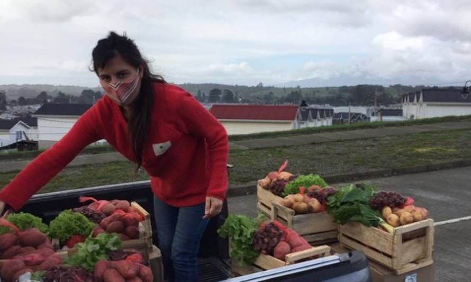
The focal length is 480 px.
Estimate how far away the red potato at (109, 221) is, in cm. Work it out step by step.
Opposite edges: (100, 226), (120, 214)
Real size: about 16.1 cm
Apparent size = sqrt((120 - 100)^2 + (226 - 214)^2) = 23 px
Depth = focal length * real size / apparent size = 480 * 16.1 / 23 = 336.0 cm
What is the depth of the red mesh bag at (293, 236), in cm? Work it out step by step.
Opposite edges: (273, 220), (304, 250)
Real size: about 29.5 cm
Apparent size = sqrt((304 - 273)^2 + (250 - 220)^2) = 43 px
Depth = focal length * real size / apparent size = 480 * 29.5 / 43 = 329.3 cm
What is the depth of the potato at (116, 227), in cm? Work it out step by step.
Opposite edges: (106, 227), (124, 227)
Real size: about 11.6 cm
Apparent size = 124 - 106 = 18 px
Depth = focal length * real size / apparent size = 480 * 11.6 / 18 = 309.3 cm
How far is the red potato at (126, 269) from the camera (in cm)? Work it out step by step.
Opposite edges: (115, 268), (137, 268)
Real size: about 10.2 cm
Apparent size = 137 - 115 = 22 px
Depth = focal length * real size / apparent size = 480 * 10.2 / 22 = 222.5 cm
